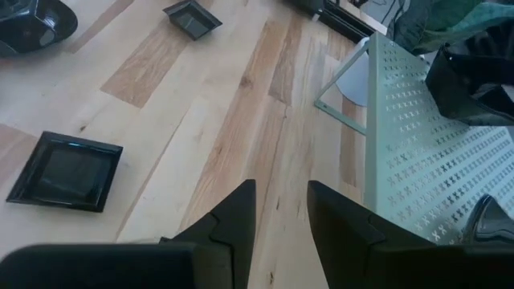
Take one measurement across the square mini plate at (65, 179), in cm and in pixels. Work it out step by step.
Physical size ≈ 6.1 cm
Edges: (58, 205), (72, 136)
Size in the image = √((72 - 58)² + (205 - 136)²) = 70 px
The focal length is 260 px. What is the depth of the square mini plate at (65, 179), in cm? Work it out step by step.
Depth = focal length × physical size / size in the image = 260 × 6.1 / 70 = 22.7 cm
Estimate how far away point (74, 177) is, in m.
0.22
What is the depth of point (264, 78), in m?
0.40
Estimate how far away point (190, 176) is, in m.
0.27
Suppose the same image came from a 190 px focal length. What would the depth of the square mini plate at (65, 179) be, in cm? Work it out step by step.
Depth = focal length × physical size / size in the image = 190 × 6.1 / 70 = 16.6 cm
